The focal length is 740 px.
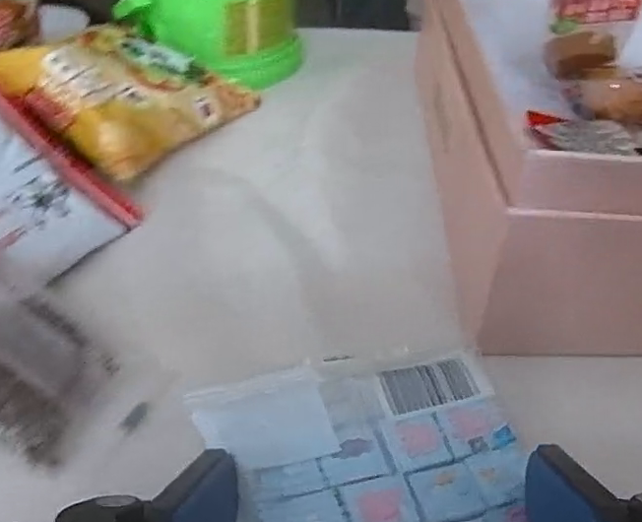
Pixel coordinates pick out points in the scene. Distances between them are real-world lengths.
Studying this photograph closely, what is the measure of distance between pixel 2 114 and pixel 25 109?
0.045ft

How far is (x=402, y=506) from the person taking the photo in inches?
5.24

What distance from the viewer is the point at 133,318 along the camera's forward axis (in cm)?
21.2

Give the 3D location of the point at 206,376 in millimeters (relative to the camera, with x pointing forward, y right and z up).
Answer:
(196, -31, -31)

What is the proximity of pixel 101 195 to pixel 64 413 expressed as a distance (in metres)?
0.086

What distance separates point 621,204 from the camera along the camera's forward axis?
17.4 cm

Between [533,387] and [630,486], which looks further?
[533,387]

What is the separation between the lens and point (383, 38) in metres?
0.386

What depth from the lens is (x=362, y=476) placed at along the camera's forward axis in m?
0.138

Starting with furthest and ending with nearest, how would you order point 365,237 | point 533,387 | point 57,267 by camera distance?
point 365,237 > point 57,267 > point 533,387

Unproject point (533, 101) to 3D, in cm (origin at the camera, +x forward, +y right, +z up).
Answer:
(32.4, 9.7, 7.4)

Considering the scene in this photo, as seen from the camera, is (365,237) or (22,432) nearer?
(22,432)

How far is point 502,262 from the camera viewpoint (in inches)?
7.26

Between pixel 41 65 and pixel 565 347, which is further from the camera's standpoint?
pixel 41 65

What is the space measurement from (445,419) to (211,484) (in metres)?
0.054

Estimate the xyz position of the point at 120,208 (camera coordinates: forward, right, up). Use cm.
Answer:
(24.2, -6.8, 1.8)

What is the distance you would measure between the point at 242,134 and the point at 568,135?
0.440 feet

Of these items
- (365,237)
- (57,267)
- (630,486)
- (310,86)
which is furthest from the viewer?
(310,86)

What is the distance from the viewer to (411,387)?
0.153 m

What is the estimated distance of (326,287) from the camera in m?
0.226

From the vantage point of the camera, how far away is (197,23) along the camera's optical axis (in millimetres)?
314

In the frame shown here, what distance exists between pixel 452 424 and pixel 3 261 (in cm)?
12.8

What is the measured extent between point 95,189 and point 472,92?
127 mm
